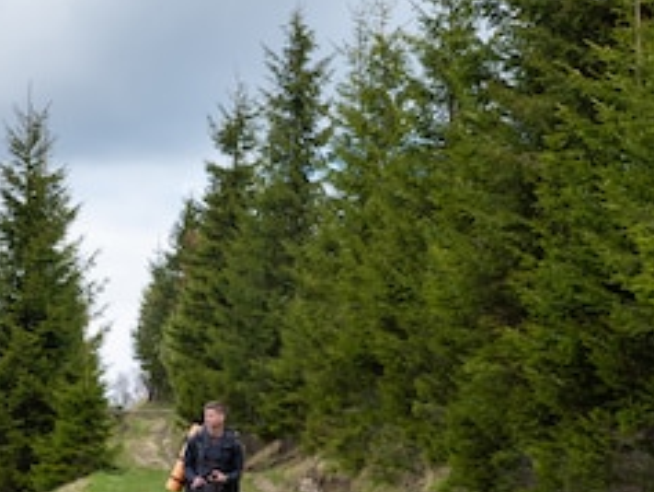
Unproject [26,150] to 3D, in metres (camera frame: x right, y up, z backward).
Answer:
(-13.05, 4.12, -46.77)

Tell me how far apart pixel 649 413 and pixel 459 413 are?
7287 mm

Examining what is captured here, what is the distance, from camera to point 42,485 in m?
42.0

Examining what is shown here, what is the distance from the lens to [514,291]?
28537mm

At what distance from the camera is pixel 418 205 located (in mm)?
40757

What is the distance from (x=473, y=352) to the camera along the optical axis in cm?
2988

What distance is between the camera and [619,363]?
75.2ft

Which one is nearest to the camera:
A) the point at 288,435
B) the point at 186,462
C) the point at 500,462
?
the point at 186,462

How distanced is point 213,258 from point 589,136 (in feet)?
143

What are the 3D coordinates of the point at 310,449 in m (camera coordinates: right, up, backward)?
(-0.84, -9.66, -52.36)

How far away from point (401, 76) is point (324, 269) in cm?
996

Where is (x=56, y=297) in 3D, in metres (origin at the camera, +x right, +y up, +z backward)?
(-11.21, -2.12, -44.67)

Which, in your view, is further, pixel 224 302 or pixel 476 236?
pixel 224 302

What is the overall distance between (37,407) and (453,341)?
2050cm

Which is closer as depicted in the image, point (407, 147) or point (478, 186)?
point (478, 186)

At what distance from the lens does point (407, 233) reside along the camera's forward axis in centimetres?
3967

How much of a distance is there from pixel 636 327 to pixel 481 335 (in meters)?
7.99

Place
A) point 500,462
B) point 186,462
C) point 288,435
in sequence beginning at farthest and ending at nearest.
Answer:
point 288,435 → point 500,462 → point 186,462

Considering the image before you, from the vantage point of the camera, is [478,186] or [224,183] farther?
[224,183]

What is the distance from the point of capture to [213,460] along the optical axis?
19.9m

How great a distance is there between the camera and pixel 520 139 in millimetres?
30142

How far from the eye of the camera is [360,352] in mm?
41685

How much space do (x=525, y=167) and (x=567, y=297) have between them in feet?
19.3
